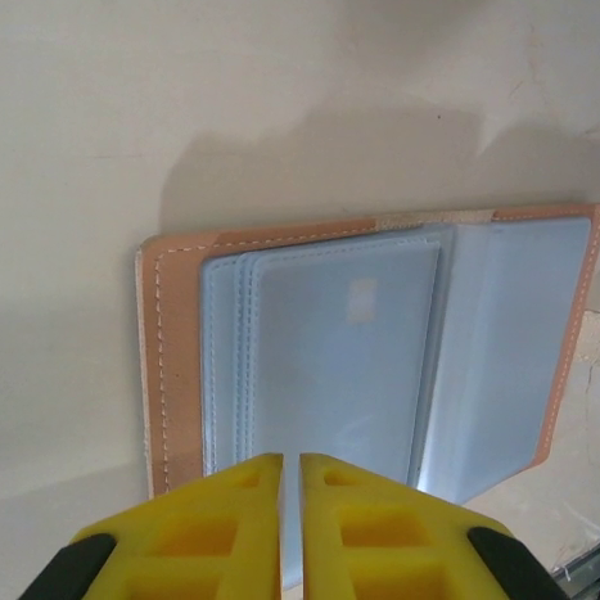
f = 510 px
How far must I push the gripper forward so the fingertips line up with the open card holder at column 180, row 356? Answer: 0.8 inches
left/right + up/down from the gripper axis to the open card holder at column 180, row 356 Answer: 0.9 inches left and 0.6 inches up
